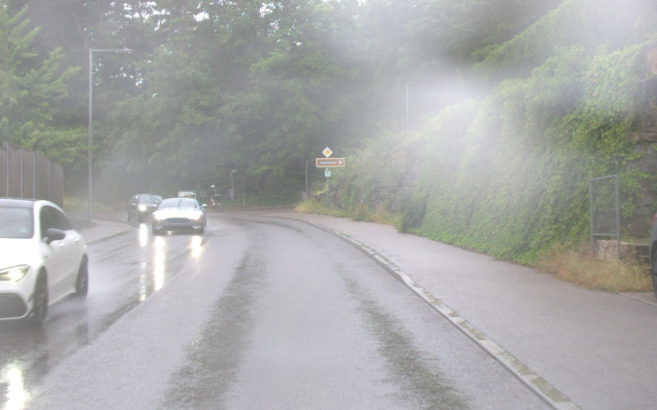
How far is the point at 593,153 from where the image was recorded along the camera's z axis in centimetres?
2013

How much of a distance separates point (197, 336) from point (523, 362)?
390 cm

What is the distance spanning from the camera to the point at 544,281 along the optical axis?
18.4 metres

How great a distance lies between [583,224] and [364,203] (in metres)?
38.3

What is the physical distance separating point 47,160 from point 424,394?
3795 cm

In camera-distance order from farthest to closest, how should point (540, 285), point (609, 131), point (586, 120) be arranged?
1. point (586, 120)
2. point (609, 131)
3. point (540, 285)

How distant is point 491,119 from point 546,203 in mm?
5777

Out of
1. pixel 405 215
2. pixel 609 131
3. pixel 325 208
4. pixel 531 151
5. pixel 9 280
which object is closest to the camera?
pixel 9 280

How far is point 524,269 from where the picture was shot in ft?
66.8

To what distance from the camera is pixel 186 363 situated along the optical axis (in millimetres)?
10904

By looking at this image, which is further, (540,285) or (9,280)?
(540,285)

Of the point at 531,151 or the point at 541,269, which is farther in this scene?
the point at 531,151

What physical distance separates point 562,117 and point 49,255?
11468mm

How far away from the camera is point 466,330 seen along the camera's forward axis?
1318cm

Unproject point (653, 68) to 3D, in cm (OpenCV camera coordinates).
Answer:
(507, -212, 1917)

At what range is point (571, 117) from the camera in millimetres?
22099

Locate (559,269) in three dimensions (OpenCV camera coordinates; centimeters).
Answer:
(366, 102, 1953)

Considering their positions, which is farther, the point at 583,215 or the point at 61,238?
the point at 583,215

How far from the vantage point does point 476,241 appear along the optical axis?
88.7 feet

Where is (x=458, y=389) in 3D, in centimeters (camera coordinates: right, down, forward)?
(99, 140, 936)

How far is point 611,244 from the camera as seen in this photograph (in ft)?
59.7

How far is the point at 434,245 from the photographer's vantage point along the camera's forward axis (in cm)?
2855

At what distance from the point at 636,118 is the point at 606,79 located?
2.16 m
